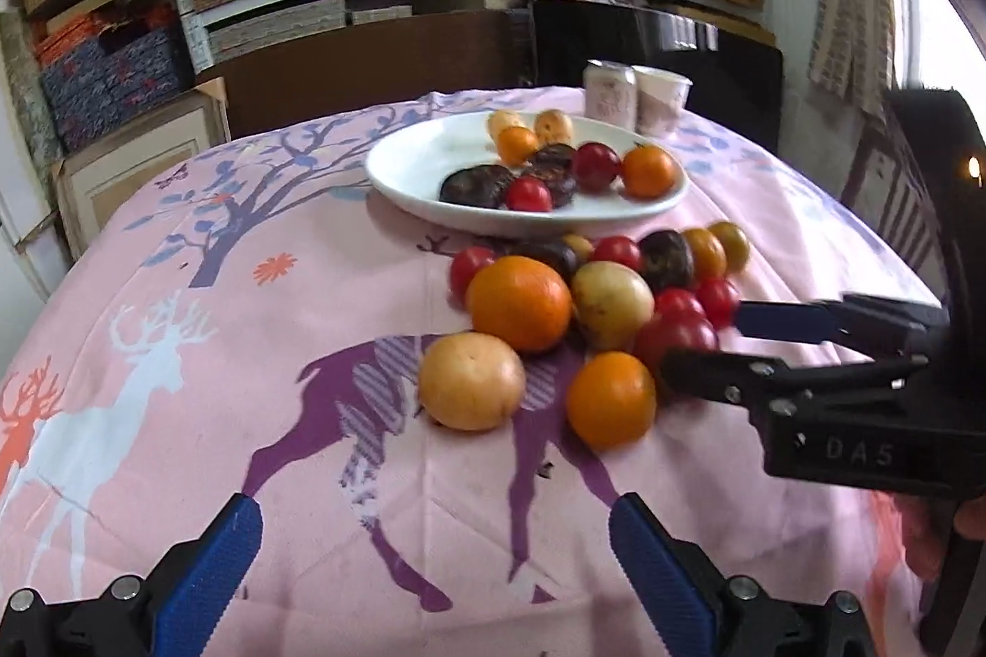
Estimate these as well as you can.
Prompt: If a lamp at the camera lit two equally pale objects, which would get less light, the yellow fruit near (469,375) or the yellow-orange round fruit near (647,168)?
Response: the yellow-orange round fruit

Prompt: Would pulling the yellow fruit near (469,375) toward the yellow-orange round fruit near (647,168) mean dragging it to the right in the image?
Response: yes

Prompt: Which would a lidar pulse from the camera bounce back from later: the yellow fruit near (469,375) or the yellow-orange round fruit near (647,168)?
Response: the yellow-orange round fruit

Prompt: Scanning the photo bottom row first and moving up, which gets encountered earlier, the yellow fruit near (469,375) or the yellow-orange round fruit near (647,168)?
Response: the yellow fruit

